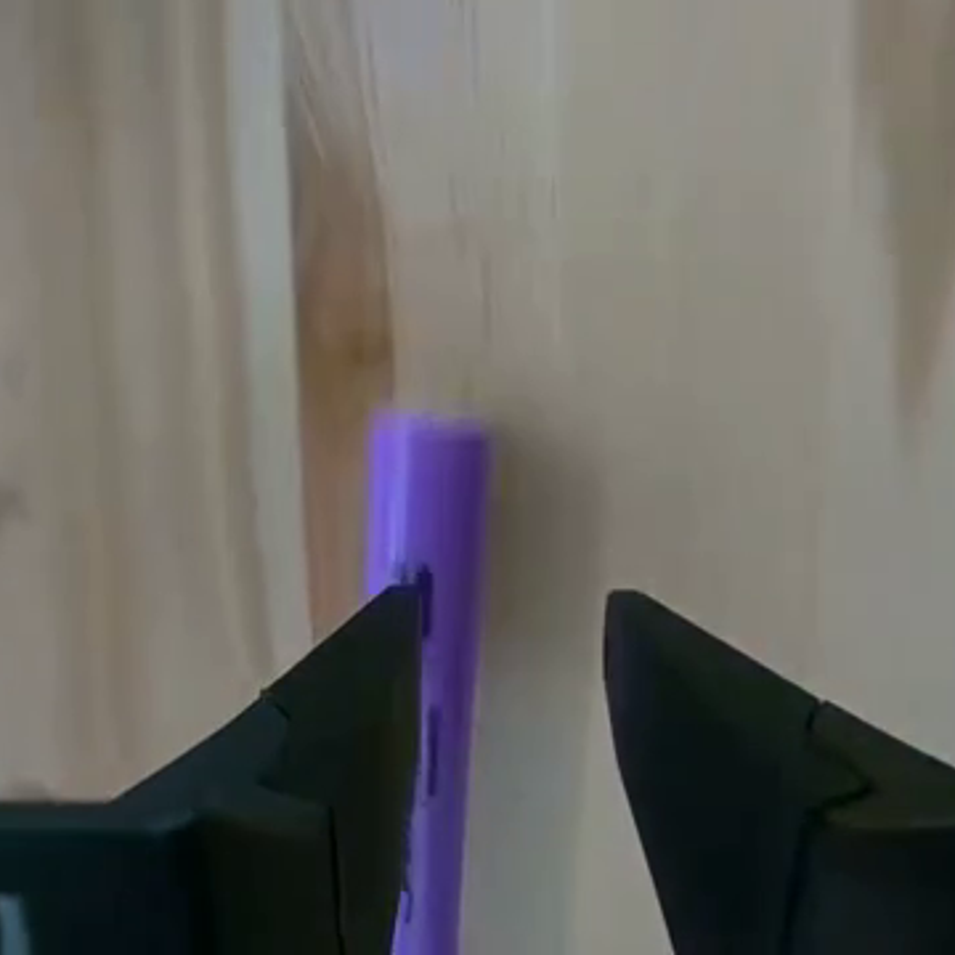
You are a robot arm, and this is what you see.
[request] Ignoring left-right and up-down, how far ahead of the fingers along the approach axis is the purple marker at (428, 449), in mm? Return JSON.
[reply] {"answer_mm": 27}
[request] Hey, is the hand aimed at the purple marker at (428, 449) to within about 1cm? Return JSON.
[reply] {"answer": false}
